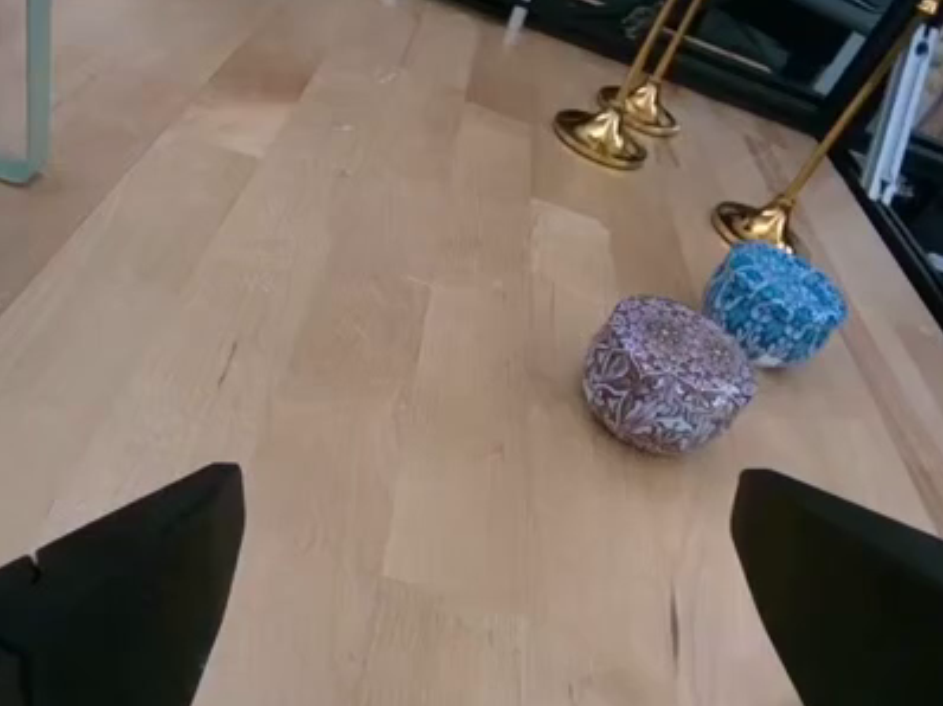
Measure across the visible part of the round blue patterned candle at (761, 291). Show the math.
Actual span ≈ 6.1 cm
Edge pixels: (728, 258), (819, 349)
Span in the image = √((819 - 728)² + (349 - 258)²) = 129 px
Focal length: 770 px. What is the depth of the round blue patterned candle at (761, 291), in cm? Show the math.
Distance = focal length · actual span / span in the image = 770 · 6.1 / 129 = 36.4 cm
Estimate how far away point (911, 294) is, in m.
0.522
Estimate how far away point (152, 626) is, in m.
0.080
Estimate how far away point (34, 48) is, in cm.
28.3
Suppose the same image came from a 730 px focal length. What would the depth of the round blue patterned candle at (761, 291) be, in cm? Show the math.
Distance = focal length · actual span / span in the image = 730 · 6.1 / 129 = 34.5 cm
